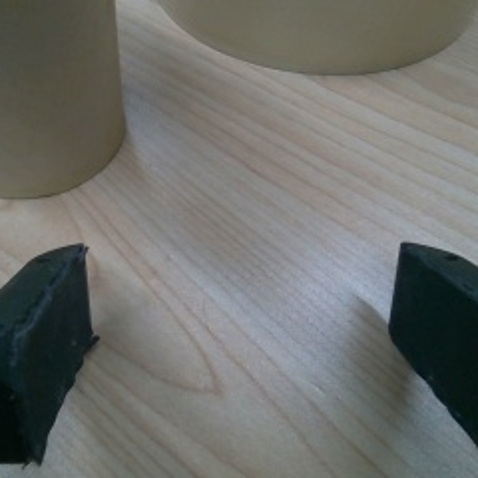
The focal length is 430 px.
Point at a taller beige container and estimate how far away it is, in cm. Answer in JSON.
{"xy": [325, 36], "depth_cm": 13.6}
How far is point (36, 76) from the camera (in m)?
0.089
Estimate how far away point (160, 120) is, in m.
0.137
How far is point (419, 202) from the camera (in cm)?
12.3
